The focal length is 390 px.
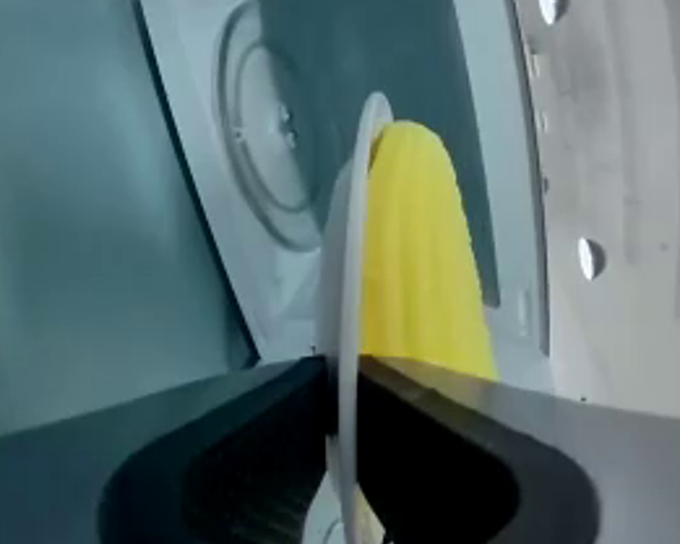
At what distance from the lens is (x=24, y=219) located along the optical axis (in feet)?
0.566

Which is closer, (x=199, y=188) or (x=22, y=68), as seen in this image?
(x=22, y=68)

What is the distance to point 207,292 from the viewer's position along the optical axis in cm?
31.5

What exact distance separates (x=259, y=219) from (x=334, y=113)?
0.192m

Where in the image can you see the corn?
(420,256)

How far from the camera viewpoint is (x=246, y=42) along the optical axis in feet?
0.932

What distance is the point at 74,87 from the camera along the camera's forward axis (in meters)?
0.192

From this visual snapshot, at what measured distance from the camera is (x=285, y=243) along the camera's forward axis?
333mm

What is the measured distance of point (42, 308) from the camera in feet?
0.606

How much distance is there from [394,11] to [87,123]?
344 millimetres

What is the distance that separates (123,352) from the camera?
0.236 metres

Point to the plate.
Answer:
[347,245]

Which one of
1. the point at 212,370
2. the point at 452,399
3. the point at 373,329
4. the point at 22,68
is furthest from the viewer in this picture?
the point at 212,370

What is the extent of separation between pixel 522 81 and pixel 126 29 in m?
0.268

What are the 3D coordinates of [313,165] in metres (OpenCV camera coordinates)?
(-0.028, -0.111, 0.399)

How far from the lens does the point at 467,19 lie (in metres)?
0.180

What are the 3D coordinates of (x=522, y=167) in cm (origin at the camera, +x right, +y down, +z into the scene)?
(11.0, -5.9, 21.8)

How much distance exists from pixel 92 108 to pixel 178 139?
0.270 feet

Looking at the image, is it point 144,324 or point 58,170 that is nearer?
point 58,170
